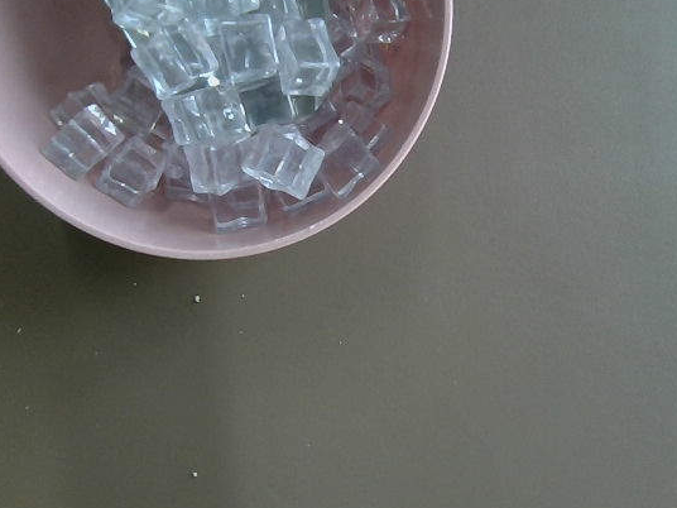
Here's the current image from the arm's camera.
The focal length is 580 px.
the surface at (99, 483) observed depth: 13.1 inches
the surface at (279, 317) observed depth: 13.0 inches
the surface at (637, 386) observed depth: 13.3 inches
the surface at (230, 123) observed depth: 9.7 inches
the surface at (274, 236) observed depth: 9.5 inches
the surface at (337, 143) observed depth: 10.1 inches
